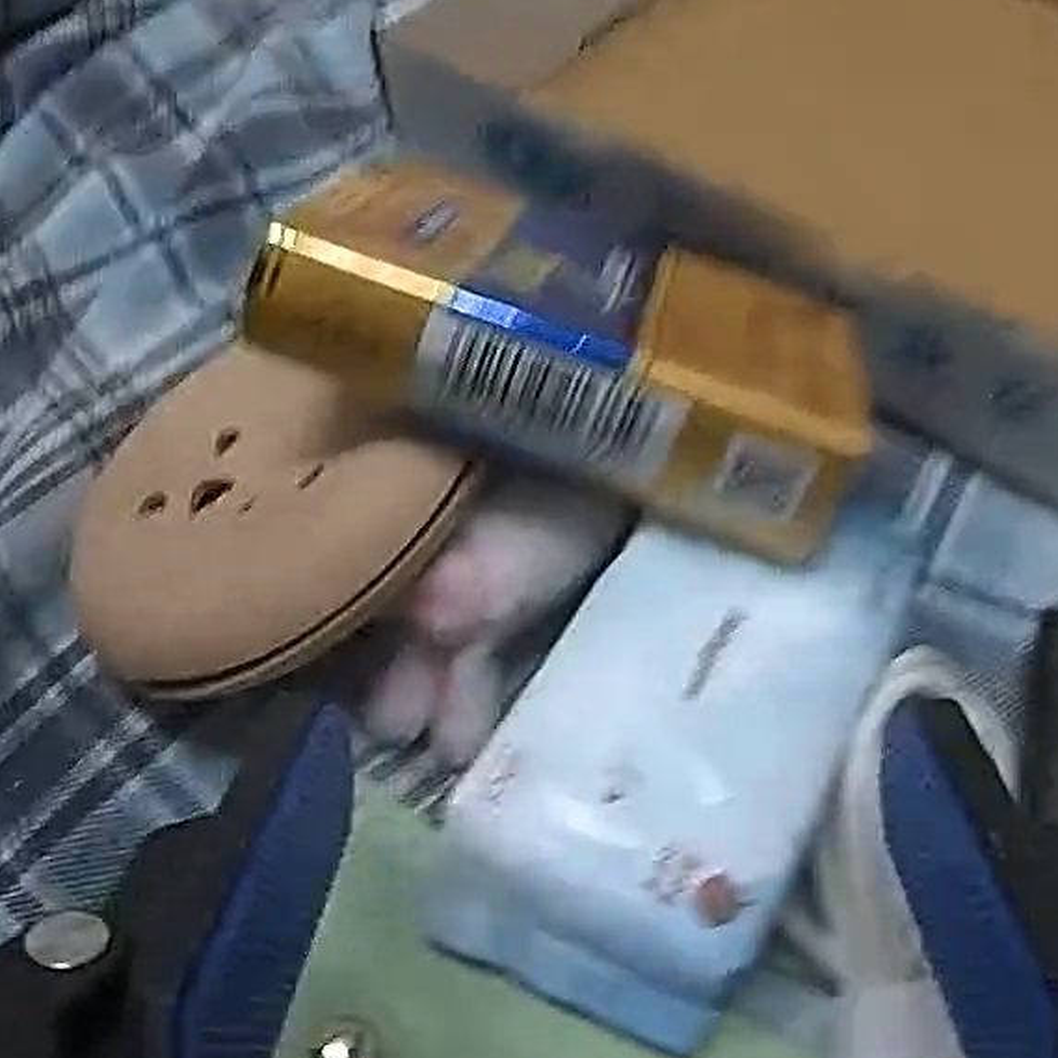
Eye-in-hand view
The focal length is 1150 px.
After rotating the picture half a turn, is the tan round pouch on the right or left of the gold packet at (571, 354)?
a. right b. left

a

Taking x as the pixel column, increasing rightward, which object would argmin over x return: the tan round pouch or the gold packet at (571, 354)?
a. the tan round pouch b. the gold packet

a

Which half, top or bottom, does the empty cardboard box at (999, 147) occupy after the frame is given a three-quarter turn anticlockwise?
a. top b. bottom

b

